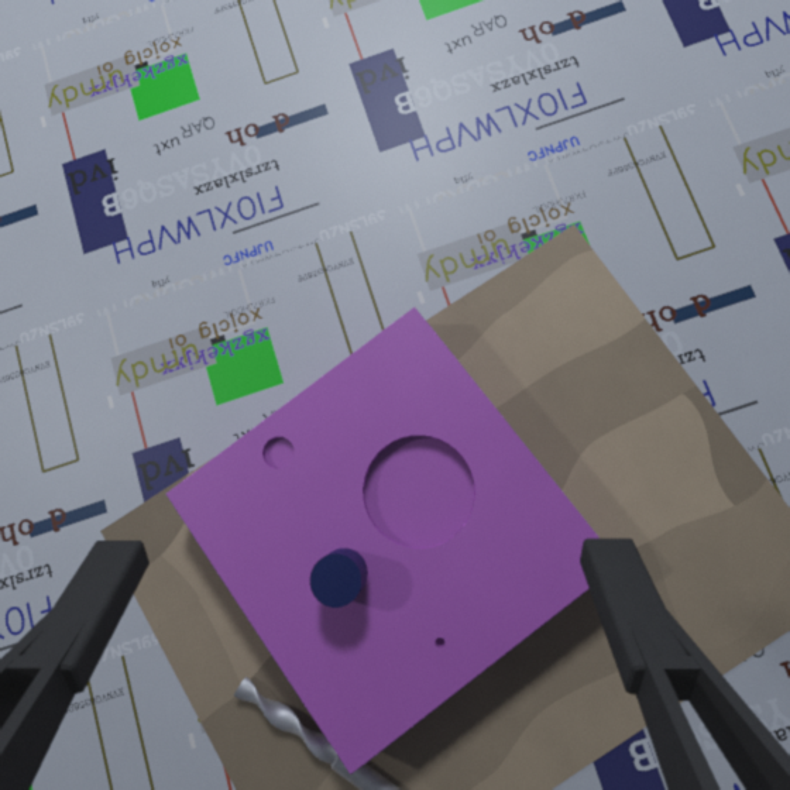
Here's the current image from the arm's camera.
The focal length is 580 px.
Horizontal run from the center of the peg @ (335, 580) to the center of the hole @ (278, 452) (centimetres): 6.7
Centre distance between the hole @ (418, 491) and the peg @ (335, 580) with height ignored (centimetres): 5.3
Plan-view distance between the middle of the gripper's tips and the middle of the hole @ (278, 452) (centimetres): 7.0
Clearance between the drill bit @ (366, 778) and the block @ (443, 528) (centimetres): 0.5
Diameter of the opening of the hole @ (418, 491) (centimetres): 5.5
